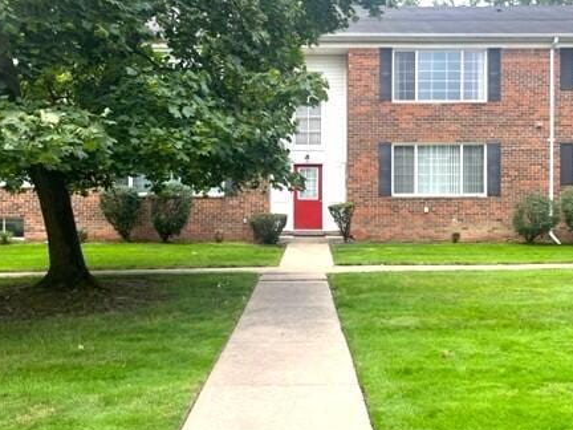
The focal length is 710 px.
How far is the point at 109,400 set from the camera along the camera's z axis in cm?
536

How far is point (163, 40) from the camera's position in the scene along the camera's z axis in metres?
9.25

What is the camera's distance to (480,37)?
61.0ft

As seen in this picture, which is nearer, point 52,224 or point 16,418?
point 16,418

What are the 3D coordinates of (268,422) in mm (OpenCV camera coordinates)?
(-120, 1404, 4814)

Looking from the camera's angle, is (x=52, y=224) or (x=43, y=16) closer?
(x=43, y=16)

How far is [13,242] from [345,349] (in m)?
15.4

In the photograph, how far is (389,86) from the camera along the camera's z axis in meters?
19.1

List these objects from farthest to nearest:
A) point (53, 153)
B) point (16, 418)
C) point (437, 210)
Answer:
point (437, 210)
point (53, 153)
point (16, 418)

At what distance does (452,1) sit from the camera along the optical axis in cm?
3987

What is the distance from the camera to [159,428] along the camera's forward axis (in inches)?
184

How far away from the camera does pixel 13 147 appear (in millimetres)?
6275

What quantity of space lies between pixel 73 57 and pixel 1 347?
318 cm

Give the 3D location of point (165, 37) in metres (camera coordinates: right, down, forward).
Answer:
(-1.55, -2.27, 9.05)

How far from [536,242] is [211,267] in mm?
9202

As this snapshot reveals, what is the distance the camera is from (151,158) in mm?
7604

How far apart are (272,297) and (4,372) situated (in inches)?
179

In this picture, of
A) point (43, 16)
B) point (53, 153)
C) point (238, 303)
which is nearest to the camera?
point (53, 153)

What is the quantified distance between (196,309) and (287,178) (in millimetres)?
2116

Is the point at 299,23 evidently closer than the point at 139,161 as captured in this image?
No

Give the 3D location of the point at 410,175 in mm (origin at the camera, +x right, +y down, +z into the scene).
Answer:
(3394, -1071, 19223)

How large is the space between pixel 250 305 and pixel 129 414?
4696 millimetres

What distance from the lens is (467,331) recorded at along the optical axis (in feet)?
25.2
